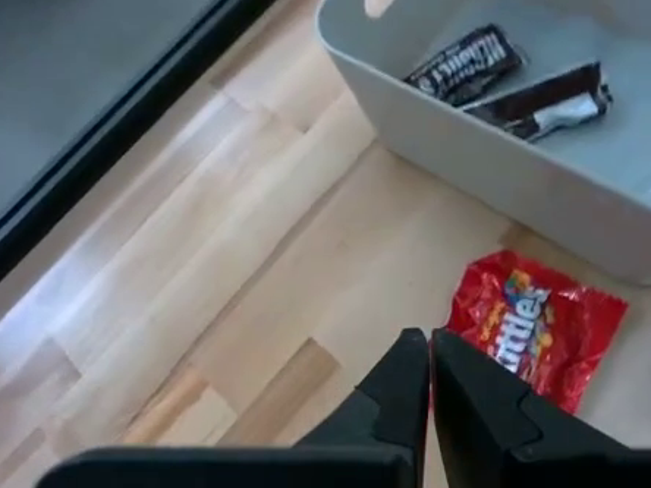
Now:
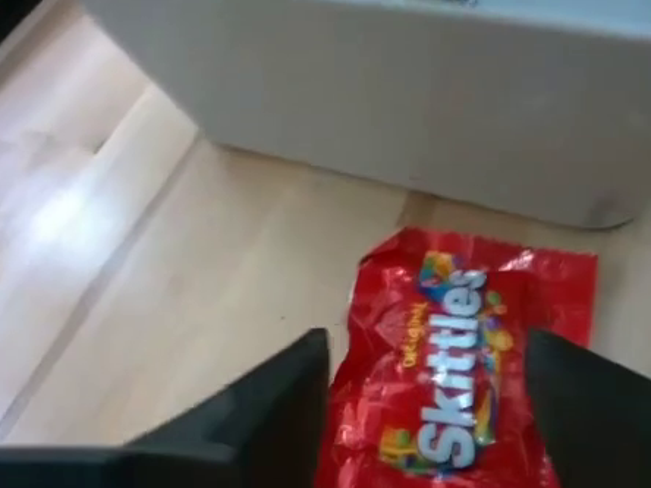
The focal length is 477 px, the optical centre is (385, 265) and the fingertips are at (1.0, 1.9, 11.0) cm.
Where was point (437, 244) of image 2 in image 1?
[522, 266]
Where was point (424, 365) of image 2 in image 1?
[493, 341]
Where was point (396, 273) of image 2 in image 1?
[491, 278]
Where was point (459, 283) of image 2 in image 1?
[530, 296]
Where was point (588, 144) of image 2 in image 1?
[629, 244]
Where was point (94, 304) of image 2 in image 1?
[290, 244]
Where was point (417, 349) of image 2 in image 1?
[491, 330]
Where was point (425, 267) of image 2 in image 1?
[510, 279]
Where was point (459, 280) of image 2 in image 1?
[530, 294]
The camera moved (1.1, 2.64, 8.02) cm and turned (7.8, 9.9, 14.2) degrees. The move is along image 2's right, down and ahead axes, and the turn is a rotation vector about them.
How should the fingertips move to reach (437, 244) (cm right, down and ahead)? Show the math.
Same point in image 1: (522, 266)
Lens distortion: small
Corrected for the turn = (522, 266) rotated by (-7.8, -9.9, -14.2) degrees = (441, 307)
Parallax in y = 307 − 244 = 63 px
Pixels from centre = 307 − 265 = 42 px
Depth = (focal length × move down − pixels from centre × move ahead) / parallax = (477 × 2.64 − 42 × 8.02) / 63 = (1259.28 − 336.84) / 63 = 922.44 / 63 = 14.6 cm
Right of the camera = (x − centre x) × depth / focal length = (437 − 385) × 14.6 / 477 = 1.6 cm
Down from the camera = (y − centre y) × depth / focal length = (244 − 265) × 14.6 / 477 = -0.6 cm
From the fingertips = (right, down, depth) − fingertips = (1.6, -0.6, 14.6) − (1.0, 1.9, 11.0) = (0.6, -2.5, 3.6) cm
Is that point where the fingertips would close? no
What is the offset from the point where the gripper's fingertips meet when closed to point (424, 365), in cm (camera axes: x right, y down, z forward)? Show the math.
Same point in image 1: (493, 341)
Lens distortion: small
Corrected for the turn = (493, 341) rotated by (-7.8, -9.9, -14.2) degrees = (435, 387)
Parallax in y = 387 − 365 = 22 px
Pixels from centre = 387 − 265 = 122 px
Depth = (focal length × move down − pixels from centre × move ahead) / parallax = (477 × 2.64 − 122 × 8.02) / 22 = (1259.28 − 978.44) / 22 = 280.84 / 22 = 12.8 cm
Right of the camera = (x − centre x) × depth / focal length = (424 − 385) × 12.8 / 477 = 1.0 cm
Down from the camera = (y − centre y) × depth / focal length = (365 − 265) × 12.8 / 477 = 2.7 cm
From the fingertips = (right, down, depth) − fingertips = (1.0, 2.7, 12.8) − (1.0, 1.9, 11.0) = (0.0, 0.8, 1.8) cm
Is that point where the fingertips would close? maybe
